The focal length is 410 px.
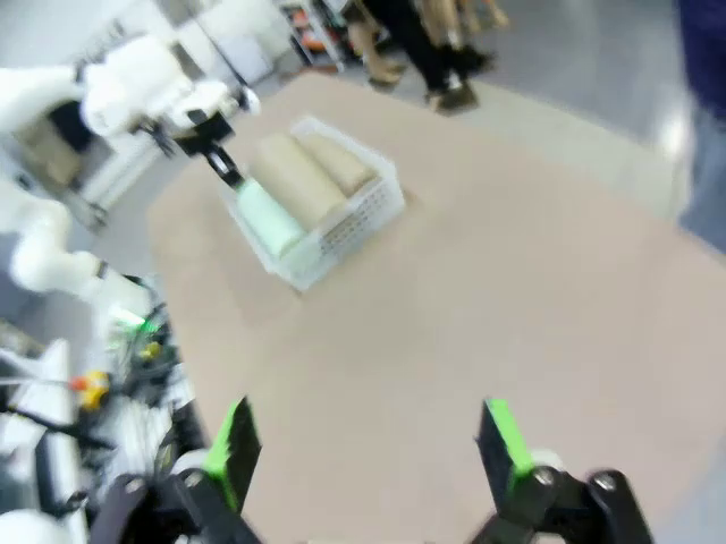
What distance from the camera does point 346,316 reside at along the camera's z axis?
0.508 meters

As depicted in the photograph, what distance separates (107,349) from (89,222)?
346.9cm

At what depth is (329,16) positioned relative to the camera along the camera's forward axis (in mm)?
2568

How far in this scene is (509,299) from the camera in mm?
422

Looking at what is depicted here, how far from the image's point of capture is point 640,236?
385 millimetres

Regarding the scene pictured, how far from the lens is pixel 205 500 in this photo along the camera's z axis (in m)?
0.080

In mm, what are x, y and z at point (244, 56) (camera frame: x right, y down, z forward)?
(-1185, -2271, 3485)

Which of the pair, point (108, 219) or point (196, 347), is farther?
point (108, 219)

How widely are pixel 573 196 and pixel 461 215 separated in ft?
0.485

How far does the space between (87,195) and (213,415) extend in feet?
13.536

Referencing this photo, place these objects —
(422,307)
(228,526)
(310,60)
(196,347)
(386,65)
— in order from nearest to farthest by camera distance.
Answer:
1. (228,526)
2. (422,307)
3. (196,347)
4. (386,65)
5. (310,60)

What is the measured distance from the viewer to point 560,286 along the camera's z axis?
0.403 metres

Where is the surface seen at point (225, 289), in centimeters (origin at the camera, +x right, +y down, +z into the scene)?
(-23.0, 0.5, 65.0)

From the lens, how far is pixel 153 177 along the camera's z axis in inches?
136.87

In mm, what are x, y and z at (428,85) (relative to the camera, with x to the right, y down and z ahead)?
(359, -1135, 2110)

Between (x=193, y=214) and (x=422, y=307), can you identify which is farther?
(x=193, y=214)

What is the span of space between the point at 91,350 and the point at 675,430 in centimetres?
134.7

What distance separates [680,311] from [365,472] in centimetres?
36.2

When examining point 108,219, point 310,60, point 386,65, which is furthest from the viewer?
point 108,219

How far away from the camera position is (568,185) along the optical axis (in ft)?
1.523

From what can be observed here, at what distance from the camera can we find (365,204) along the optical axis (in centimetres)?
51.8

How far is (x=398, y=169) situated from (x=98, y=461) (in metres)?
0.939

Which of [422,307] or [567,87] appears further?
[567,87]
